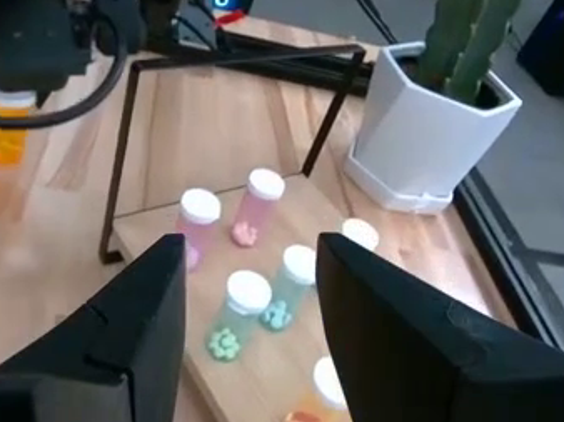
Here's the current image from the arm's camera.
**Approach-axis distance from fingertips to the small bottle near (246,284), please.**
I'd say 170 millimeters.

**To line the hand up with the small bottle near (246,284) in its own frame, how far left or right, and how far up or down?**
Move the gripper 9 millimeters to the right and 114 millimeters down.

